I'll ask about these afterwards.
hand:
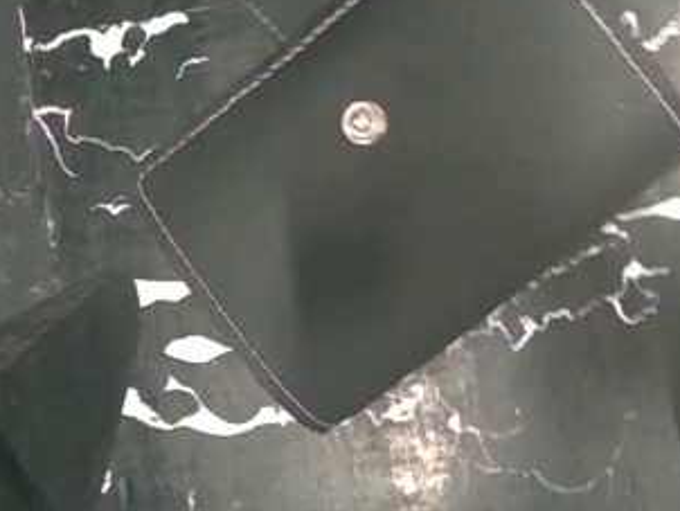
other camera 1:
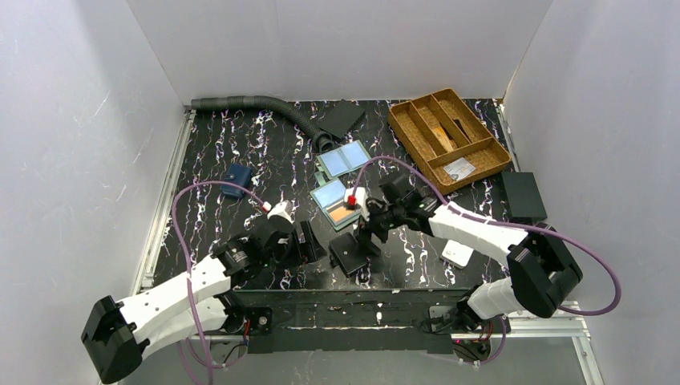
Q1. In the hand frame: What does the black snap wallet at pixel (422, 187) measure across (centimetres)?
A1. 6.8

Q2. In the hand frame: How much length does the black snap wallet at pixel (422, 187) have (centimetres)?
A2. 9.9

